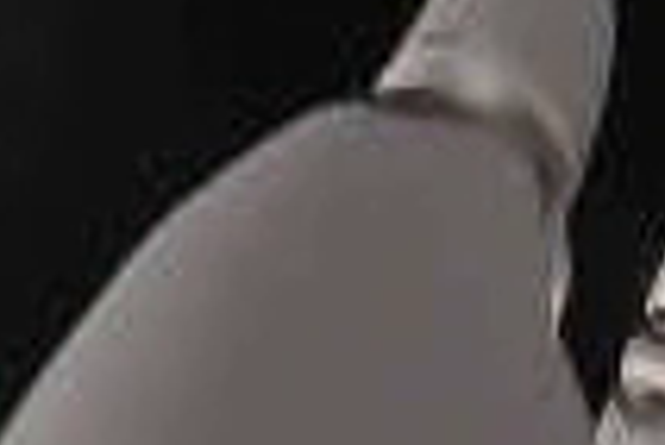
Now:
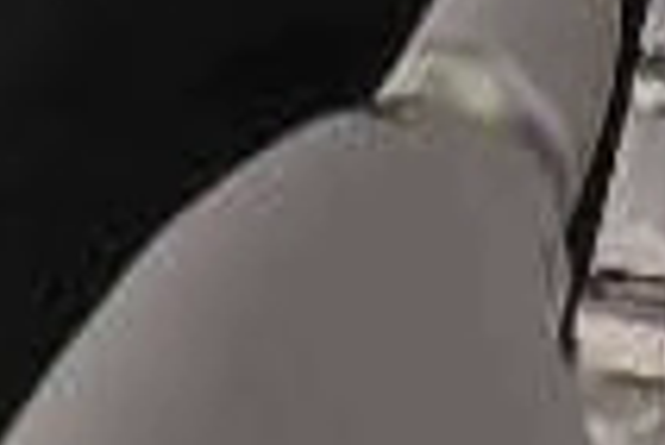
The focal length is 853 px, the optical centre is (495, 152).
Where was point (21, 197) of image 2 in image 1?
out of view
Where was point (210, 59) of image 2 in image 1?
out of view
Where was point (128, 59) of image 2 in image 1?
out of view
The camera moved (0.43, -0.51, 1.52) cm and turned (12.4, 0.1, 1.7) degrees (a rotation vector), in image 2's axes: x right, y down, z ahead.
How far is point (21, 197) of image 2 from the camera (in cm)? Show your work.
Same point in image 1: out of view, so can't triangulate
Depth by eye ≈ 85.5 cm
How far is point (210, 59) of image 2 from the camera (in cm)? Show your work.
Same point in image 1: out of view, so can't triangulate
Depth by eye ≈ 85.1 cm
